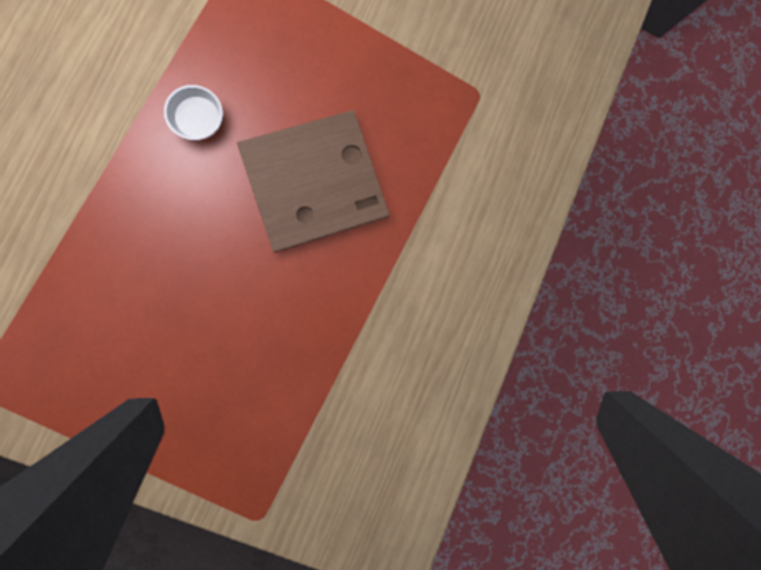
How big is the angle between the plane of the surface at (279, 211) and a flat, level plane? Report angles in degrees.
0

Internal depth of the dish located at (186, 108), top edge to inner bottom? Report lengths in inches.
0.4

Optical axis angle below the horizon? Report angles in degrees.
83

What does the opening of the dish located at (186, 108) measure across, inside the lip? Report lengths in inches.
1.8

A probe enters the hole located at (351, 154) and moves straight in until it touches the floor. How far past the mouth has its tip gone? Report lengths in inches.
0.2

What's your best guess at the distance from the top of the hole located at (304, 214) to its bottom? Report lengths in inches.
0.3

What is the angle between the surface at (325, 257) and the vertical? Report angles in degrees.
90

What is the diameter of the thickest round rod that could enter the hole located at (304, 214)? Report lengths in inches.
0.6

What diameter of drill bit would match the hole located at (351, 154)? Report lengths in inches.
0.8

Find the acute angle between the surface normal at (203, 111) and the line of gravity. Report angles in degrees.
0

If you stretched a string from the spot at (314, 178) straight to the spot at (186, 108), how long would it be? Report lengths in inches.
5.2

